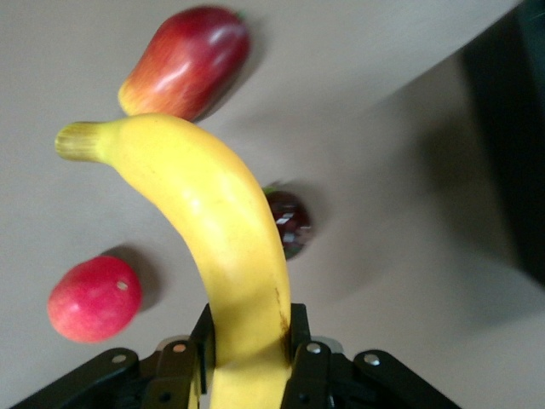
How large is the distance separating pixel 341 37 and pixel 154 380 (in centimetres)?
28.9

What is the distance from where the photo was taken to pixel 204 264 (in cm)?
12.9

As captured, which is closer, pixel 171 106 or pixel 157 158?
pixel 157 158

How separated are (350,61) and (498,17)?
0.125 meters

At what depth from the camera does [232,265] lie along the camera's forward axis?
0.125 metres

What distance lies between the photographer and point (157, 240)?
1.101 feet

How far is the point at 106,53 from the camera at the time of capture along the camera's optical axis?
30.0 cm

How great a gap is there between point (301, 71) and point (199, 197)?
0.699 feet

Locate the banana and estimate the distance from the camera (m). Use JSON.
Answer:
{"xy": [203, 230], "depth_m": 0.123}

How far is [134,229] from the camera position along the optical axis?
335 millimetres

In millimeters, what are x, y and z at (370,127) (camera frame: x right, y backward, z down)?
(86, -298, -73)

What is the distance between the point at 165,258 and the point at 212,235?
0.238m

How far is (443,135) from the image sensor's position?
0.967 feet

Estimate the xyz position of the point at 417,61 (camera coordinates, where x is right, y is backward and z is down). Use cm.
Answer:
(12.3, -28.3, -12.7)

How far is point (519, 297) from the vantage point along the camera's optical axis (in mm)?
322

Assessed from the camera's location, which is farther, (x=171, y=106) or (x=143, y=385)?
(x=171, y=106)

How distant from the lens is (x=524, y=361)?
33.6 cm
